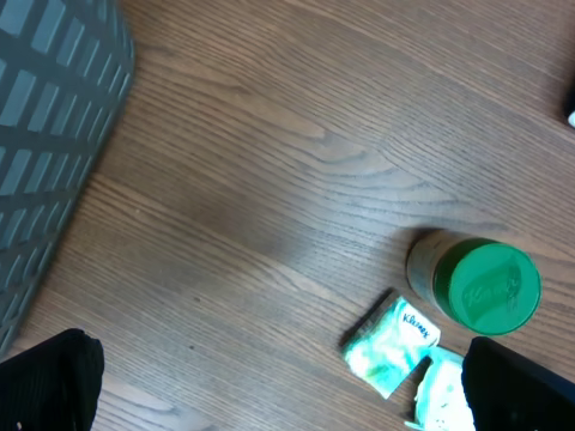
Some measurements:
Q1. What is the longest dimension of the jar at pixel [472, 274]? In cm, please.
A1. 9.9 cm end to end.

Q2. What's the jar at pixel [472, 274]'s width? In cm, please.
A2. Roughly 5.9 cm.

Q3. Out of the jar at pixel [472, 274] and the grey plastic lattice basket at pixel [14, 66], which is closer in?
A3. Should be the grey plastic lattice basket.

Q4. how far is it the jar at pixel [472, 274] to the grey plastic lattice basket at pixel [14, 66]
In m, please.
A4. Just about 0.283 m.

